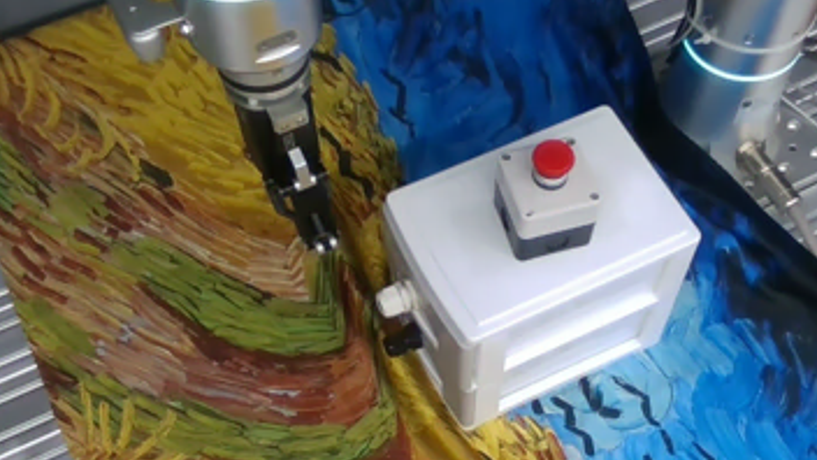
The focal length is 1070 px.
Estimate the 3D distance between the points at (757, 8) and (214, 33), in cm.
53.4
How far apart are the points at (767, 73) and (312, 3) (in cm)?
53.6
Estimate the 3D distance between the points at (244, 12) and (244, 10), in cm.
0.2
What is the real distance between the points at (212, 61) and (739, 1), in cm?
51.8
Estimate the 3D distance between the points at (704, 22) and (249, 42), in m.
0.52
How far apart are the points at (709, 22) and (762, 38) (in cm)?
5.4
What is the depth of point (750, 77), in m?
1.08
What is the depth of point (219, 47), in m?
0.72
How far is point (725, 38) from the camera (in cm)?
104.2
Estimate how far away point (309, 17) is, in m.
0.73
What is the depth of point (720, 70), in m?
1.08
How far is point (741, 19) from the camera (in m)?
1.01
